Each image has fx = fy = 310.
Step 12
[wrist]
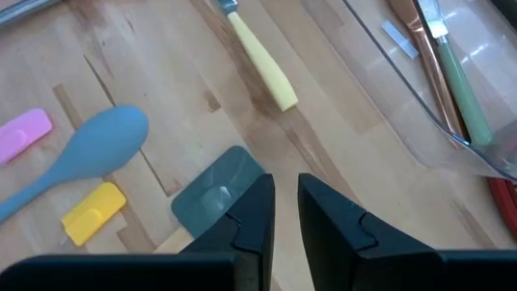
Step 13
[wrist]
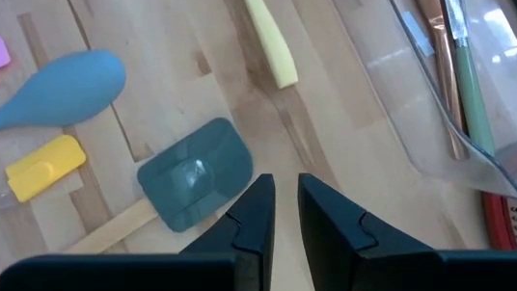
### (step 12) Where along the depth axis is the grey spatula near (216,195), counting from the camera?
27.9 cm

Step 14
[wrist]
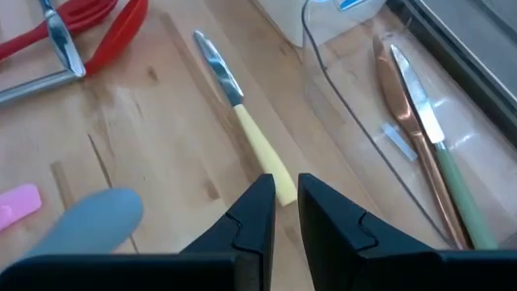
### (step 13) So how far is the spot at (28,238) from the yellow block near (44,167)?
5.7 cm

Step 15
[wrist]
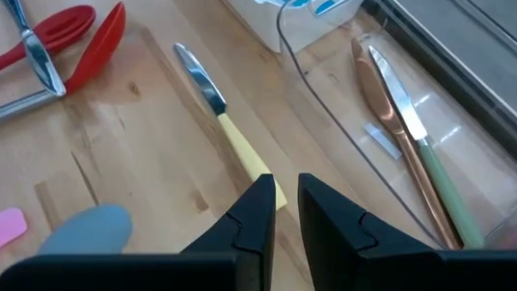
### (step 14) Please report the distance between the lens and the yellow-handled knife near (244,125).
30.9 cm

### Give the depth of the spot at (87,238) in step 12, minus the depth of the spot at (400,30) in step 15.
-5.7 cm

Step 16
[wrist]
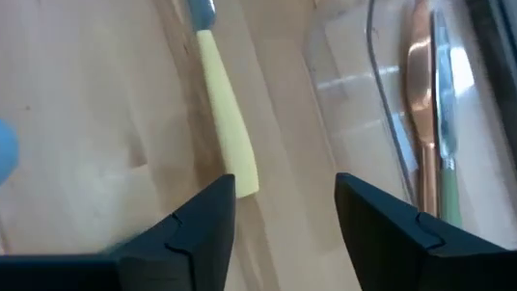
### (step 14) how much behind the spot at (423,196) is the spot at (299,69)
4.7 cm

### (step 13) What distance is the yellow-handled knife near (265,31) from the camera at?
25.5 cm

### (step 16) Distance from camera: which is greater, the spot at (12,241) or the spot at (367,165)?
the spot at (367,165)

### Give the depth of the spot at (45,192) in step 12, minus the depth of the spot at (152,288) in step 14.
26.1 cm

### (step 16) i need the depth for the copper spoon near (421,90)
23.3 cm

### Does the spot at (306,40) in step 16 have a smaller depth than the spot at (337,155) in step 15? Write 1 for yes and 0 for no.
1

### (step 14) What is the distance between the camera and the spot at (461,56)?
32.0 cm

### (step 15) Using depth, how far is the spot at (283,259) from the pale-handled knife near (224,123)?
13.9 cm

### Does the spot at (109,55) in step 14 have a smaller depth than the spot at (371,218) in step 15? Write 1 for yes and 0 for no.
0

